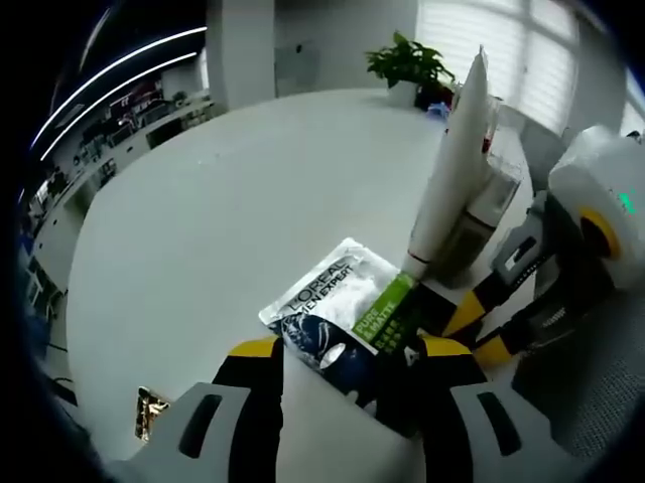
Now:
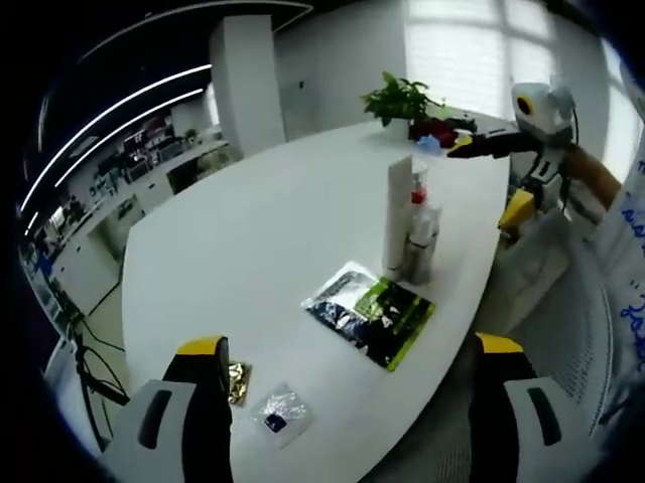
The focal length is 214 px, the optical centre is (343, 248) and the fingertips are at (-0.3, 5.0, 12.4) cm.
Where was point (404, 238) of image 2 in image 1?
[458, 210]
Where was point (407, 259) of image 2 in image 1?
[450, 245]
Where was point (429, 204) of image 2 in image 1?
[506, 158]
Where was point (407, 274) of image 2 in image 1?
[442, 269]
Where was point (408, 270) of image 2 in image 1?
[446, 263]
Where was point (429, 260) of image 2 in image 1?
[480, 250]
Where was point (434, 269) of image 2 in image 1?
[484, 265]
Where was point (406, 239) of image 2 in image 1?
[462, 212]
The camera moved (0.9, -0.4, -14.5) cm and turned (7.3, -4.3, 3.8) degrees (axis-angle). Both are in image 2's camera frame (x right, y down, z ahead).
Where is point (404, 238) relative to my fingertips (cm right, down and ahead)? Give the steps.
In image 1: (458, 210)
Lens distortion: too large to triangulate
Depth by eye ≈ 26.8 cm
Right of the camera ≈ 7.9 cm
Down from the camera ≈ -1.2 cm
Offset = (right, down, depth) - fingertips = (7.9, -1.2, 26.8) - (-0.3, 5.0, 12.4) = (8.2, -6.2, 14.4) cm
If I closed now, would that point be between the fingertips? no
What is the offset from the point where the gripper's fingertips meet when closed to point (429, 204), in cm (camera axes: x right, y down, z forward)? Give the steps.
In image 1: (506, 158)
Lens distortion: too large to triangulate
Depth by eye ≈ 26.4 cm
Right of the camera ≈ 11.5 cm
Down from the camera ≈ -5.8 cm
Offset = (right, down, depth) - fingertips = (11.5, -5.8, 26.4) - (-0.3, 5.0, 12.4) = (11.8, -10.8, 14.0) cm
If I closed now, would that point be between the fingertips? no
